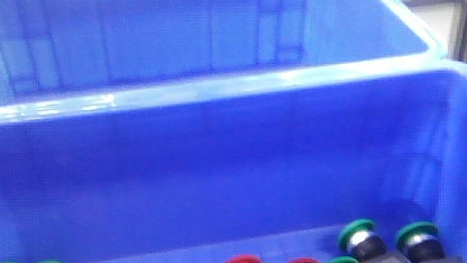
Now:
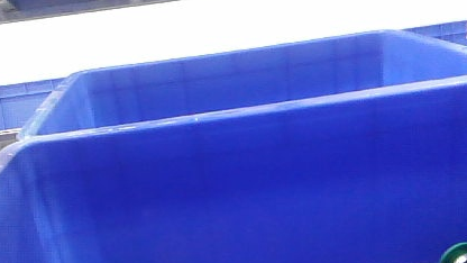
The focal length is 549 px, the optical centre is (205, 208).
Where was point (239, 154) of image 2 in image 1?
[158, 140]
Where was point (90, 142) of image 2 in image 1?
out of view
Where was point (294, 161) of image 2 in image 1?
[213, 146]
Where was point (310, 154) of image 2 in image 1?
[229, 140]
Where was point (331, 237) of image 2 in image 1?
[245, 209]
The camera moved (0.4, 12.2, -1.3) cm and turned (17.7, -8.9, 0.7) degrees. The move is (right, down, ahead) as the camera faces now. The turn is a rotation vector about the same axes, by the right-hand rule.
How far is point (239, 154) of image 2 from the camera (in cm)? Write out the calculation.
Match in image 1: (158, 140)
Lens distortion: small
With the camera's turn undone = (158, 140) rotated by (-17.7, 8.9, -0.7) degrees = (244, 312)
Parallax in y = 312 − 154 = 158 px
Pixels from centre = 312 − 208 = 104 px
Depth = (focal length × move down − pixels from centre × move ahead) / parallax = (549 × 12.2 − 104 × (-1.3)) / 158 = (6697.8 − (-135.2)) / 158 = 6833 / 158 = 43.2 cm
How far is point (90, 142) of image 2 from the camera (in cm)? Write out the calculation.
Match in image 1: out of view, so can't triangulate
Depth by eye ≈ 42.2 cm
